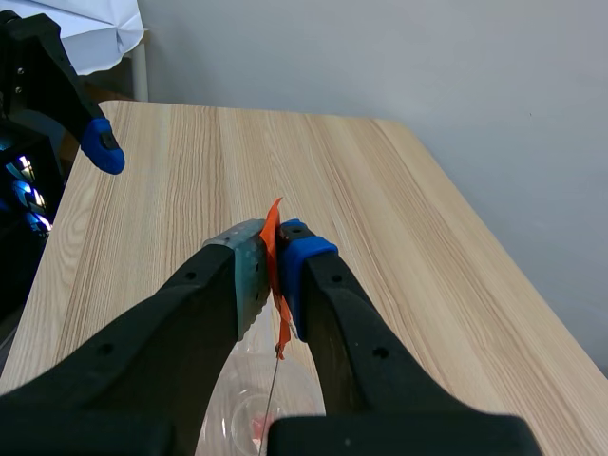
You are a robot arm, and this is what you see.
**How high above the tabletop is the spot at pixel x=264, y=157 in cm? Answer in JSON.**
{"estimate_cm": 0.0}

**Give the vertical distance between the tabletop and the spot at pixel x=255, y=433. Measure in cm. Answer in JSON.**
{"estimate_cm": 0.0}

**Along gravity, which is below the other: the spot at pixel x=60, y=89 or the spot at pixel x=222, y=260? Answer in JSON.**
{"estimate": "spot at pixel x=60, y=89"}

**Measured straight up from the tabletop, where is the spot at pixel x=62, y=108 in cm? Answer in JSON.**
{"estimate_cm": 21.8}

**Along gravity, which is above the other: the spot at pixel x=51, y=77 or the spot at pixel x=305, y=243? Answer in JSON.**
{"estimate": "spot at pixel x=305, y=243"}

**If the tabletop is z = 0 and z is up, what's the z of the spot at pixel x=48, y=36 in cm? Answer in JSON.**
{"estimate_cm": 25.3}

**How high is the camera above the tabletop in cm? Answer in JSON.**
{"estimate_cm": 34.4}

